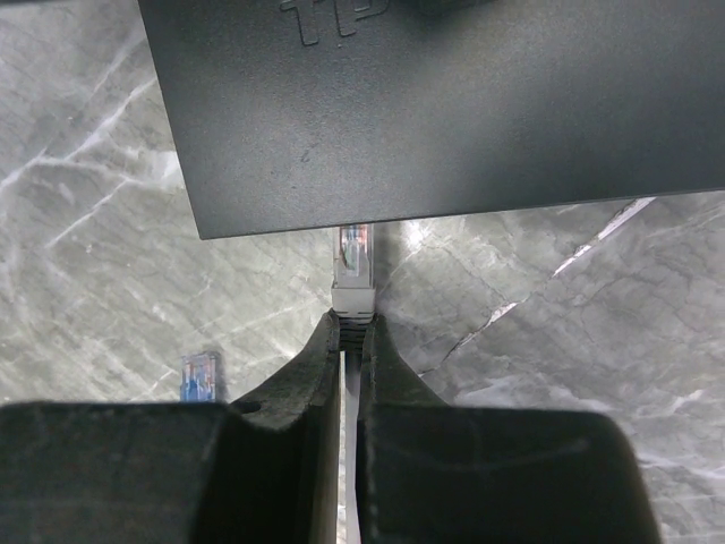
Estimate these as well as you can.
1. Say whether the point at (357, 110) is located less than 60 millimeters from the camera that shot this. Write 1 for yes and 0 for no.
0
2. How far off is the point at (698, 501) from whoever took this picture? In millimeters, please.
136 millimeters
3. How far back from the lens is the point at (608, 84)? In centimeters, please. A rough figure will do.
9 centimeters
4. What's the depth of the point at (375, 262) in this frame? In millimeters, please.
144 millimeters
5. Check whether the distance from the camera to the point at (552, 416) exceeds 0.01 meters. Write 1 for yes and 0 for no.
1
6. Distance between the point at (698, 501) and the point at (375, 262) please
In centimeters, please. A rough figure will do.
12 centimeters
